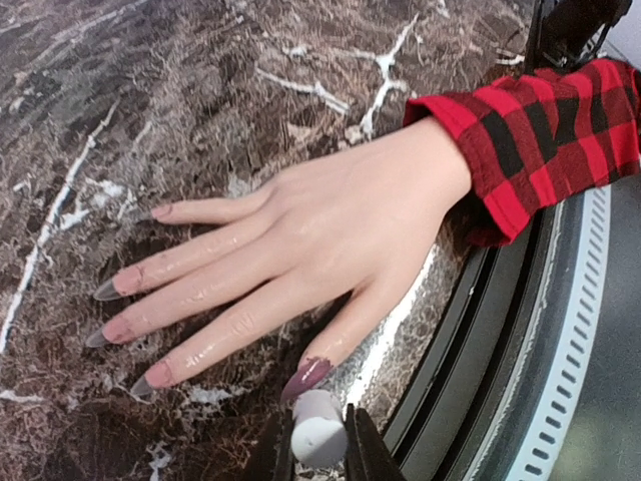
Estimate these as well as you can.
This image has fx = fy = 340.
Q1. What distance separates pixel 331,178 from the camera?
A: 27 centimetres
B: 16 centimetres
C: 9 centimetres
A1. B

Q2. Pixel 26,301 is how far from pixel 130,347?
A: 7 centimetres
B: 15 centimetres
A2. A

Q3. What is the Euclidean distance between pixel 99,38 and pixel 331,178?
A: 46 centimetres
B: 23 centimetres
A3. B

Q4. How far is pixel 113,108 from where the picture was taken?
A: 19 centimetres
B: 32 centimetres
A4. A

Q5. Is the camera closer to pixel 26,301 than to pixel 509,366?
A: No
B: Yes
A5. B

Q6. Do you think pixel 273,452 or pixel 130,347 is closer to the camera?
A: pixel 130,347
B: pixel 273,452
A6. B

